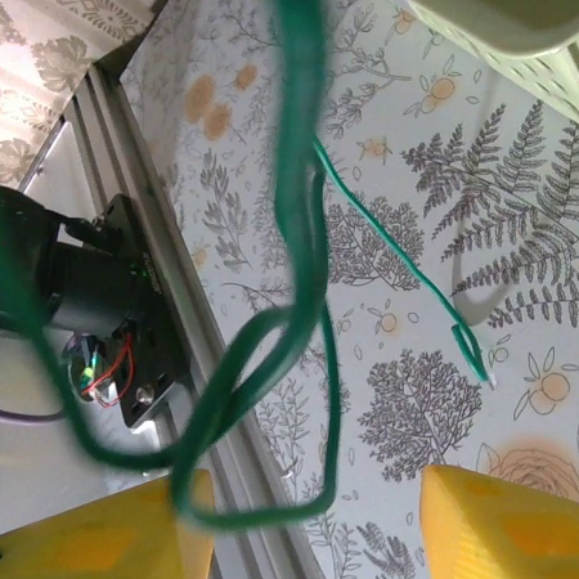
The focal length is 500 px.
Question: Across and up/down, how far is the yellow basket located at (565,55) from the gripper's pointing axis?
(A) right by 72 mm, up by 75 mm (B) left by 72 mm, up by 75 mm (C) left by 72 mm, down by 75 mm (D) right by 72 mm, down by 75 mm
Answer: A

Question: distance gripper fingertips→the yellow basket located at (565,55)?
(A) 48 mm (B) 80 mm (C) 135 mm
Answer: C

